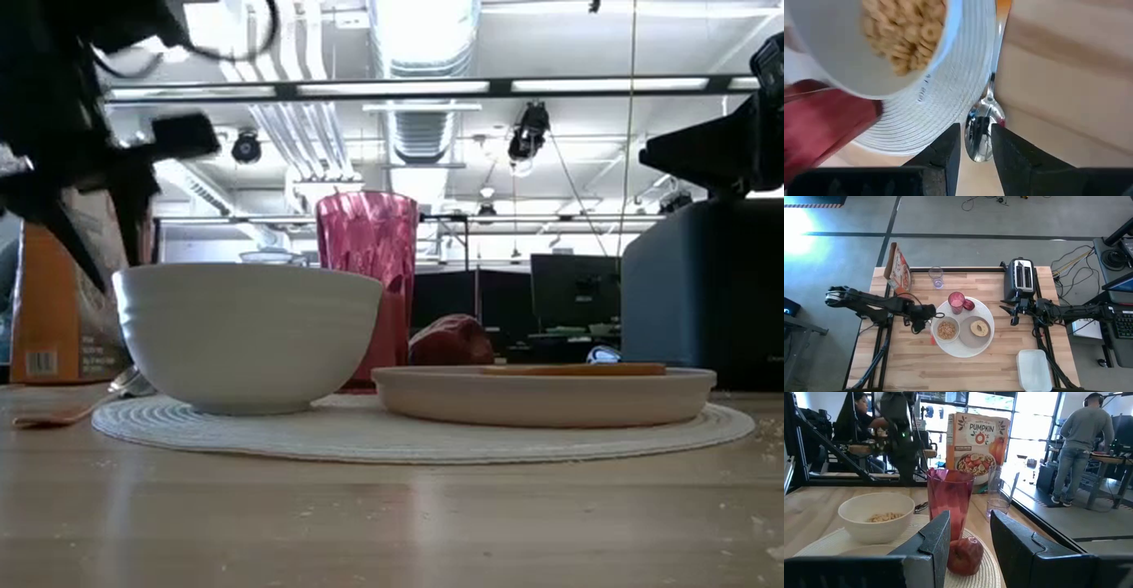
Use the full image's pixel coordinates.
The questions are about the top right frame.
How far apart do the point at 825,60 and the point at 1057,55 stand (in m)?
0.200

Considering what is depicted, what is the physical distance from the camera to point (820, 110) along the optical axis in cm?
17.0

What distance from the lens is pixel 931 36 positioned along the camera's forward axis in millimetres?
147

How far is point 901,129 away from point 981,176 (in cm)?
12.1

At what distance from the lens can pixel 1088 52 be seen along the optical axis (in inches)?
5.49

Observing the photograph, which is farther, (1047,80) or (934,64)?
(1047,80)

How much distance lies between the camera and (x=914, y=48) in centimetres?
16.1

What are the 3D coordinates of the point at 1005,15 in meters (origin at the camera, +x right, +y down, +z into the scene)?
(0.039, -0.073, 0.151)

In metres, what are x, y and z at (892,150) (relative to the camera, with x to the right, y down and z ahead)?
(-0.099, 0.073, 0.257)

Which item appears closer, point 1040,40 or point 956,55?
point 1040,40

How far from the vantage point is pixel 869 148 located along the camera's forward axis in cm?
27.4

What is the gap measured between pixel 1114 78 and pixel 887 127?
0.835ft

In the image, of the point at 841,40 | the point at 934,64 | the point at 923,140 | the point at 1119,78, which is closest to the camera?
the point at 934,64

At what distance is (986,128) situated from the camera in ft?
0.561

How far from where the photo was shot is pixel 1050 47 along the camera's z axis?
147mm

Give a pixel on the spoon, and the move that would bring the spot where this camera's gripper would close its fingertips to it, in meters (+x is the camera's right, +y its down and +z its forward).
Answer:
(981, 130), offset (0.011, 0.011, 0.062)

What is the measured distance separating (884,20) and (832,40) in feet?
0.184

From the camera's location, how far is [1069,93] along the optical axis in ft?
0.505
